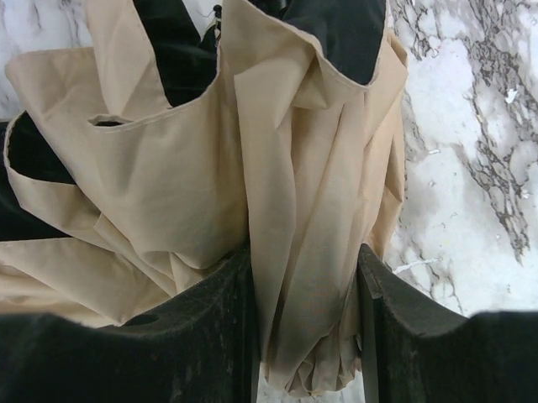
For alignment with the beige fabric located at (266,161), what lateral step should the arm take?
Left: 10 millimetres.

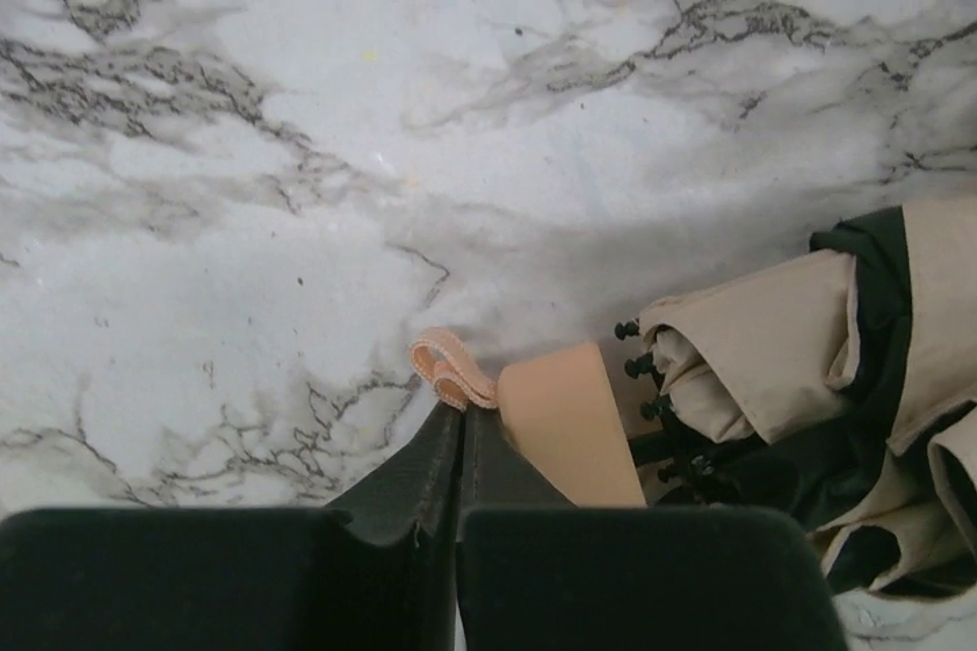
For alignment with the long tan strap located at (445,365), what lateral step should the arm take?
Left: 5 millimetres.

